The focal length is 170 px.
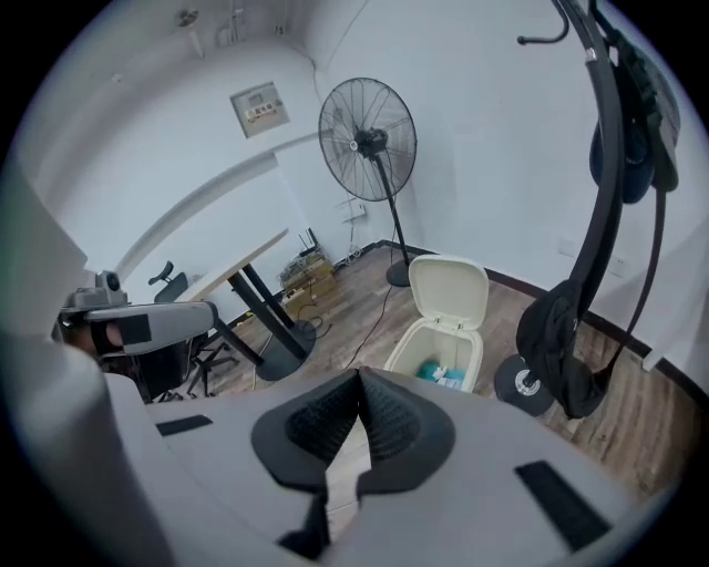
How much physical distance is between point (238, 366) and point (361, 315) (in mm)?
1286

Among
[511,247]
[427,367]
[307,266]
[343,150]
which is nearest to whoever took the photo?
[427,367]

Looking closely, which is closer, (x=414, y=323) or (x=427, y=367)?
(x=414, y=323)

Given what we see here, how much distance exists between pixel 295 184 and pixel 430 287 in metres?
1.917

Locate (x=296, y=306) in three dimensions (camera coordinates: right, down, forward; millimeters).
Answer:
(-625, 211, 1736)

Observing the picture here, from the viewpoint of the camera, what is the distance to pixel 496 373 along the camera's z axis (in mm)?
614

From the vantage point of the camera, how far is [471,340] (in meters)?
0.414

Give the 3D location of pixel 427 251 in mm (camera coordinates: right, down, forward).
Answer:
(718, -345, 1612)

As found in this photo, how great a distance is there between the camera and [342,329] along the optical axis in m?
1.284

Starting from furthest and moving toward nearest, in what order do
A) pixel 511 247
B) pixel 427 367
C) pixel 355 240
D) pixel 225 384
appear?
pixel 355 240 > pixel 225 384 > pixel 511 247 > pixel 427 367

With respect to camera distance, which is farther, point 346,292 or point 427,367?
point 346,292

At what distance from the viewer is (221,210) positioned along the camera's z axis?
4.948 ft

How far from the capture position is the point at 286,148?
1.487 meters

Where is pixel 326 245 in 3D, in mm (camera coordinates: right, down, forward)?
(-367, -516, 2084)

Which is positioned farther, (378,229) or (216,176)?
(378,229)

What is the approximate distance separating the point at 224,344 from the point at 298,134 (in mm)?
2492

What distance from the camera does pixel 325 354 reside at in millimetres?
1139

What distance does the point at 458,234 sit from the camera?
3.890 ft

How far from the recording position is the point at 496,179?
71.5 cm

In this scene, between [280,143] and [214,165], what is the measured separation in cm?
73.5

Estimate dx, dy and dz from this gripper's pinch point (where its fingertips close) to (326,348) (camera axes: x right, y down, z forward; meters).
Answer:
(-0.205, 0.399, 1.080)

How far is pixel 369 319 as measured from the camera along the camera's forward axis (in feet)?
4.144

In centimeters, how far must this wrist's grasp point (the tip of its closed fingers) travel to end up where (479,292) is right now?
38.3

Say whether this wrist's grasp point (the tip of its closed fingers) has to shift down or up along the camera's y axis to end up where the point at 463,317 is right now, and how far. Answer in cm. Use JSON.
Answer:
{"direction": "down", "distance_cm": 3.5}

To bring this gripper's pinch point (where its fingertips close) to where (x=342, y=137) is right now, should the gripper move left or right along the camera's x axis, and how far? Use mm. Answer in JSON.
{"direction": "left", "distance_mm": 86}

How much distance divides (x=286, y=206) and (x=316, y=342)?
5.060 feet

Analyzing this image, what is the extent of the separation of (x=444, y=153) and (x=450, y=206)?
15.18 inches
